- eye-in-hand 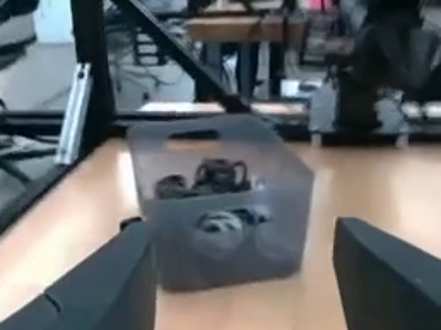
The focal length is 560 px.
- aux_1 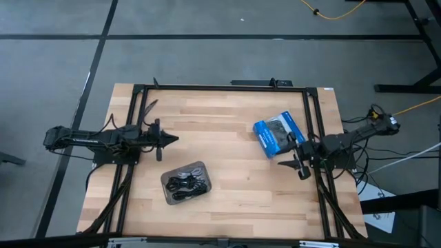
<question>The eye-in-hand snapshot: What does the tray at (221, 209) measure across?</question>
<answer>Something like 13.0 centimeters.</answer>
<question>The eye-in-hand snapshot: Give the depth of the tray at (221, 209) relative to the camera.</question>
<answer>42.0 centimeters from the camera.</answer>
